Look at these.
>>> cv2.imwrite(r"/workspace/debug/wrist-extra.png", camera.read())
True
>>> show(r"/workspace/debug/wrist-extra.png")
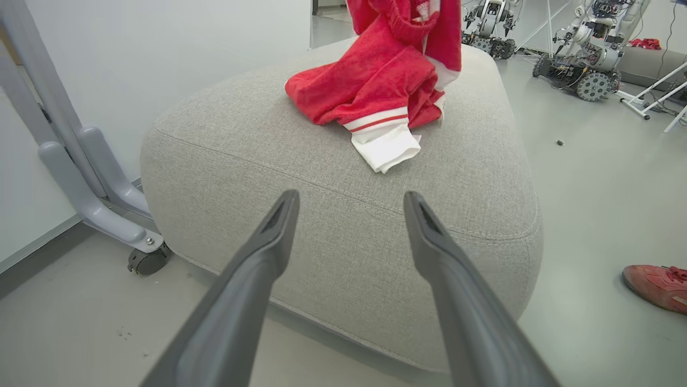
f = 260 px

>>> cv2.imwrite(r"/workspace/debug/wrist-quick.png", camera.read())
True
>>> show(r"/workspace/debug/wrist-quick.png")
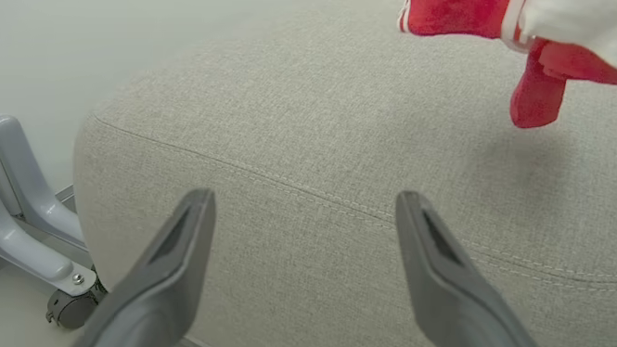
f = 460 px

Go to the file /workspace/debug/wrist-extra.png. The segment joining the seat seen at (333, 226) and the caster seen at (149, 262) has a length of 44.5 centimeters.
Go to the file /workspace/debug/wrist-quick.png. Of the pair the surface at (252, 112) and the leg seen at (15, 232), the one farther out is the leg seen at (15, 232).
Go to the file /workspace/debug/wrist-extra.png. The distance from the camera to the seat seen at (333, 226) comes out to 26.8 centimeters.
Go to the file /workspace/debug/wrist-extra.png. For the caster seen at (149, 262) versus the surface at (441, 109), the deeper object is the caster seen at (149, 262).
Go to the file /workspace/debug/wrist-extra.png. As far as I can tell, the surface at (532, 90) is 179.3 centimeters from the camera.
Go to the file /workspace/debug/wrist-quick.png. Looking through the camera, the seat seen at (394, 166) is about 32.5 centimeters away.
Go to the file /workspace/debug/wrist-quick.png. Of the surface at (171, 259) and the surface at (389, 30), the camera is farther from the surface at (389, 30).
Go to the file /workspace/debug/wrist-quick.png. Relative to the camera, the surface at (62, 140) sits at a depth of 71.1 centimeters.
